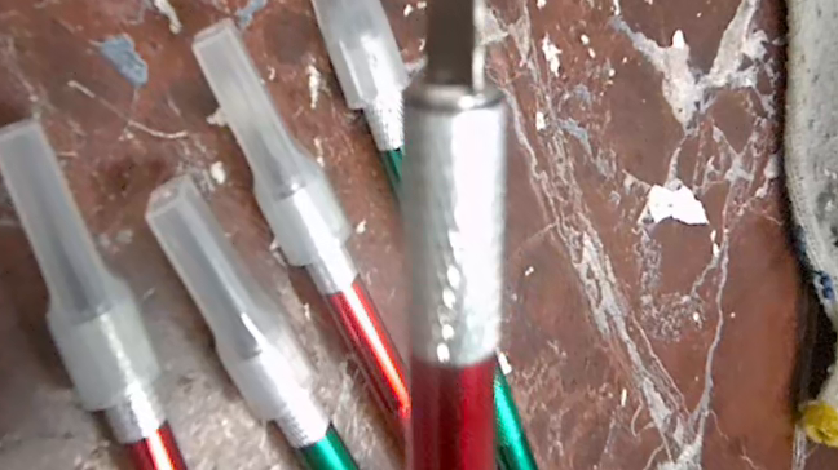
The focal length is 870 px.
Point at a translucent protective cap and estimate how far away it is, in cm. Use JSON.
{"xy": [260, 350], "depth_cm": 14.4}
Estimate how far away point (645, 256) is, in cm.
22.8
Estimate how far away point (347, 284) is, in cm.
15.6
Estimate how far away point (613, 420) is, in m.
0.220
